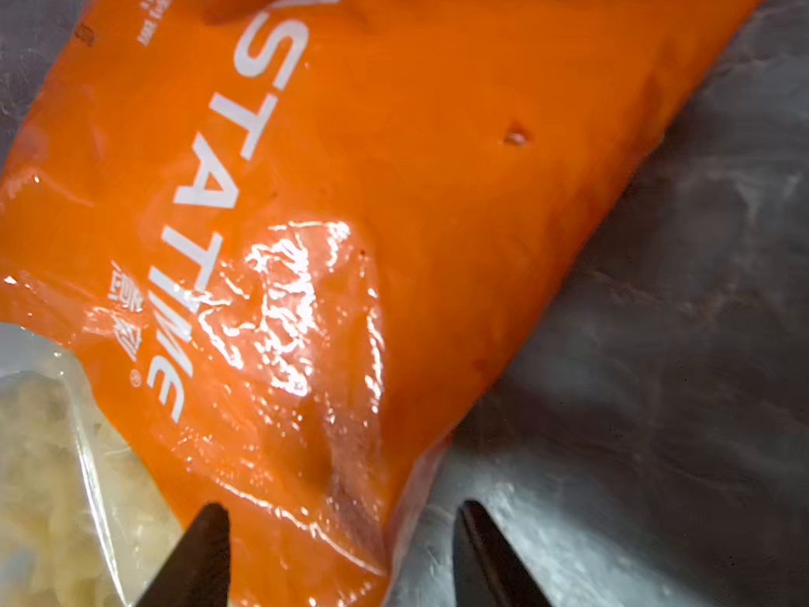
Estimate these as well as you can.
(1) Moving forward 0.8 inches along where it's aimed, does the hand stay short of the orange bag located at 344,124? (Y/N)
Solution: Y
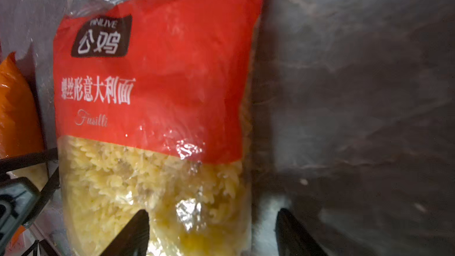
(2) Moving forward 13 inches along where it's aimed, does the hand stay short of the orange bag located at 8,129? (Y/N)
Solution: N
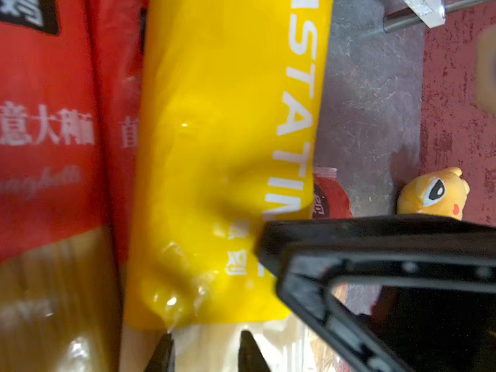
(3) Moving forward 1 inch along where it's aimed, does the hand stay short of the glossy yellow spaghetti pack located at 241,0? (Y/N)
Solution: Y
